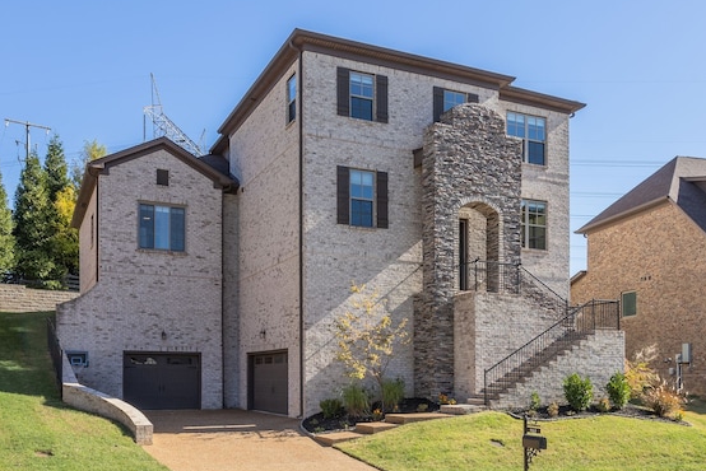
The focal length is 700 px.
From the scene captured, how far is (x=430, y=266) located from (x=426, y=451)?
280 inches

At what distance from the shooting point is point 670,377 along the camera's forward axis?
1052 inches

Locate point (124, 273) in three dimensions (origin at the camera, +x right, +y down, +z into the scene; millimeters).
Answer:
(-7536, 1237, 22816)

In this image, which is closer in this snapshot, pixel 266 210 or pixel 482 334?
pixel 482 334

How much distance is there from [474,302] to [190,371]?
10154mm

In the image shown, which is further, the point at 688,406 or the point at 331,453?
the point at 688,406

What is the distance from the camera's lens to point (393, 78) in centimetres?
2144

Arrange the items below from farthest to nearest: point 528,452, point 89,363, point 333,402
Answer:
point 89,363, point 333,402, point 528,452

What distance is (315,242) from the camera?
1981 cm

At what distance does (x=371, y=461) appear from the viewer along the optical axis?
1409 cm

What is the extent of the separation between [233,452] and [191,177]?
1201 cm

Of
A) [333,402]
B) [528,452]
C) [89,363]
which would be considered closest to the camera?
[528,452]

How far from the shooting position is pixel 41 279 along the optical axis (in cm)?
4061

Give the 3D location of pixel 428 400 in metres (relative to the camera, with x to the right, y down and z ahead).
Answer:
(2.10, 4.57, 19.34)

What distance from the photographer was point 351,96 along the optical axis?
68.6 feet

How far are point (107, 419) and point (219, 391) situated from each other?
808 centimetres

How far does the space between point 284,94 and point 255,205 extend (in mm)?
4155

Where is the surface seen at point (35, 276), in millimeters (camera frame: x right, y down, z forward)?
(-18643, 2426, 40483)

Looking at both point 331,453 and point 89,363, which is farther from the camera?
point 89,363

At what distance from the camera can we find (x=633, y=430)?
1679 centimetres

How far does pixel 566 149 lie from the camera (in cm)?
2494

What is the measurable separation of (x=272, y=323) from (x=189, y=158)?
6.87 meters

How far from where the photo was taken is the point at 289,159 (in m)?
21.0
